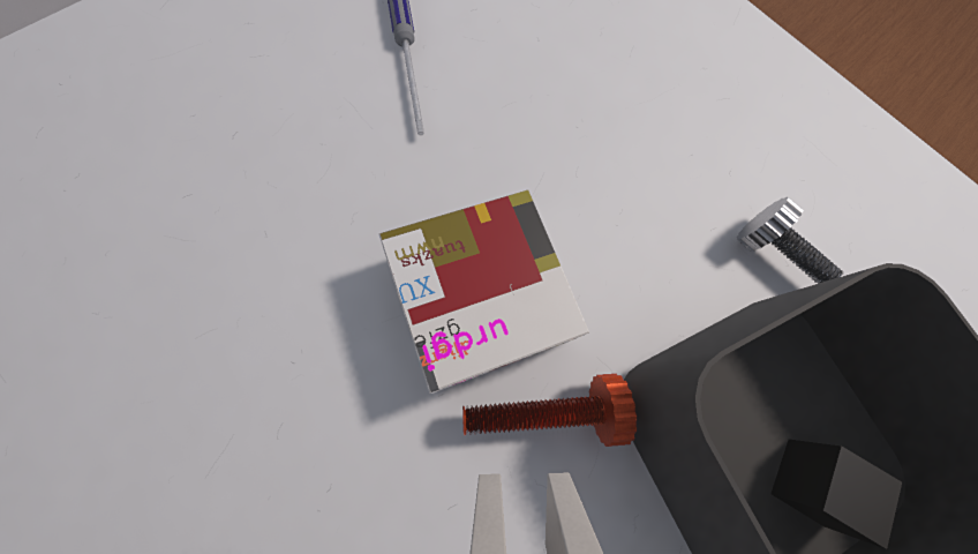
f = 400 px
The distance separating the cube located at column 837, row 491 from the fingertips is 21 cm.
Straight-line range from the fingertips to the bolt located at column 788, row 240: 26 cm.
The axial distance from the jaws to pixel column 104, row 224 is 17 cm.
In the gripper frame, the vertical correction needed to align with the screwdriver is 18 cm up.
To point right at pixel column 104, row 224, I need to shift 24 cm to the left and 5 cm up.
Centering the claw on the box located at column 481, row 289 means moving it 1 cm to the left and 2 cm up.
